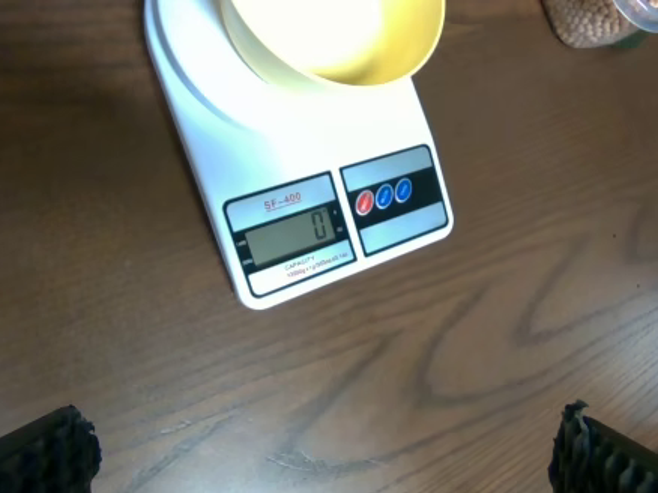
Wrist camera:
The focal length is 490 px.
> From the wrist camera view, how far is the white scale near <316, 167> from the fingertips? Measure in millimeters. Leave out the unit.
209
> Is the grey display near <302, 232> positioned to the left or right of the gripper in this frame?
left
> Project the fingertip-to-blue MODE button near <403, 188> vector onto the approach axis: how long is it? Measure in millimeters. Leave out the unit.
228
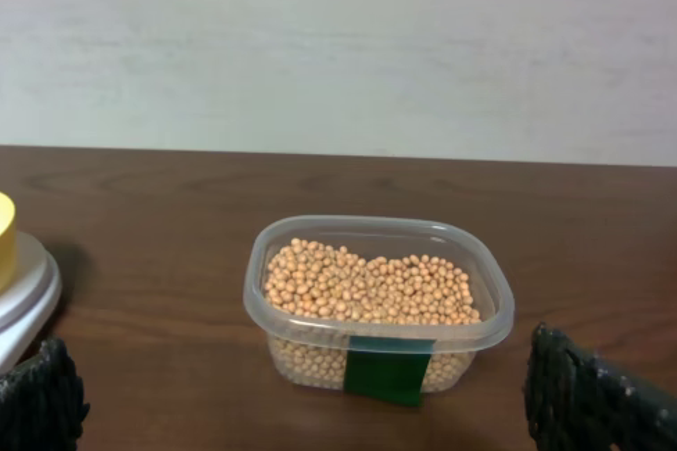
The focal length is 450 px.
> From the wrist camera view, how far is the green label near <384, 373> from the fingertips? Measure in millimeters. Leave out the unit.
193
